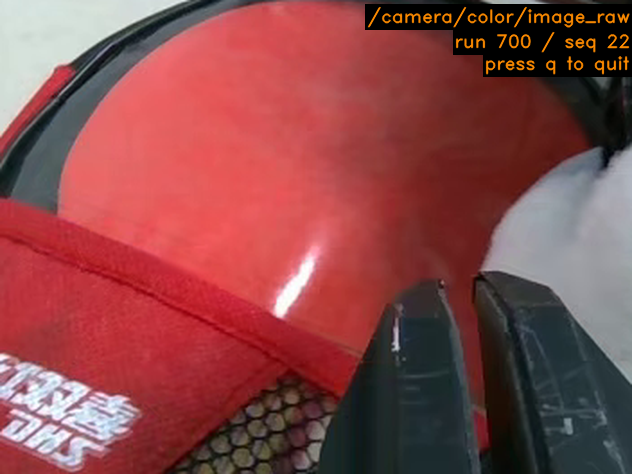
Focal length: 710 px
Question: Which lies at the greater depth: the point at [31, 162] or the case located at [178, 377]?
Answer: The point at [31, 162].

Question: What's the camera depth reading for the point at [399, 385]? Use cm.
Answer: 7 centimetres.

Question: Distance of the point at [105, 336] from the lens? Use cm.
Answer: 15 centimetres.

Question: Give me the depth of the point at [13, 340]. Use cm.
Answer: 14 centimetres.

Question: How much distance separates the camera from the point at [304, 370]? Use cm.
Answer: 15 centimetres.

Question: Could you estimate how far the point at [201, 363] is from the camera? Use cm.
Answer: 14 centimetres.

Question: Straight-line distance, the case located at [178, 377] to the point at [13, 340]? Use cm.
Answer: 3 centimetres.

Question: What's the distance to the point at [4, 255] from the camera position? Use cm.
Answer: 16 centimetres.

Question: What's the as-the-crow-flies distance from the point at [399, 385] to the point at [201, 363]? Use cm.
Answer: 8 centimetres.

